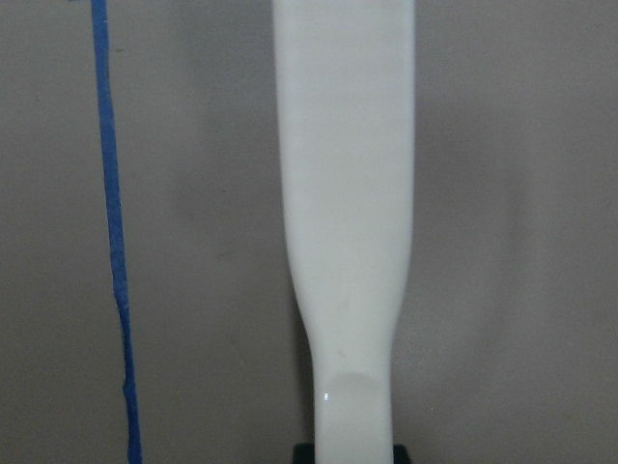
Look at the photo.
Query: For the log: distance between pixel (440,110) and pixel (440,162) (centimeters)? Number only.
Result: 3.2
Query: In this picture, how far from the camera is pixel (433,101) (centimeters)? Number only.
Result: 27.6
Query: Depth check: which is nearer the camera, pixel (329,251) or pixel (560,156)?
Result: pixel (329,251)
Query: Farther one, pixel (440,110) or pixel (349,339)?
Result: pixel (440,110)
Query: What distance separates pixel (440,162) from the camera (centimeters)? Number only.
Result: 27.9
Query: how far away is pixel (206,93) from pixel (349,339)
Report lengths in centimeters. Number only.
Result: 20.6
